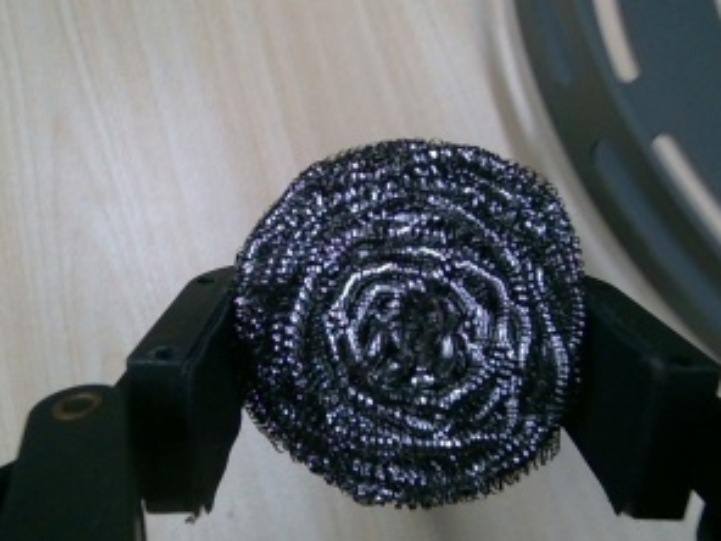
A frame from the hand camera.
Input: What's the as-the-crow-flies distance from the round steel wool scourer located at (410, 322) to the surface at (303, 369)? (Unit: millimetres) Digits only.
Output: 15
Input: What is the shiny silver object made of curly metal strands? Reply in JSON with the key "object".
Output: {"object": "steel wool scourer"}
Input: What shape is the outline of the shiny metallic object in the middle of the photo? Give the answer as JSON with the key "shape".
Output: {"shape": "round"}
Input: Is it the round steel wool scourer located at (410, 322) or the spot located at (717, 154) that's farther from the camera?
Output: spot located at (717, 154)
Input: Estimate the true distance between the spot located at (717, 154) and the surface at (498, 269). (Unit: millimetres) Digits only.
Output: 156
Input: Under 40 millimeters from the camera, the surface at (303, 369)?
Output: no
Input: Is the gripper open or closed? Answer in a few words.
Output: Partly open, closed around an object
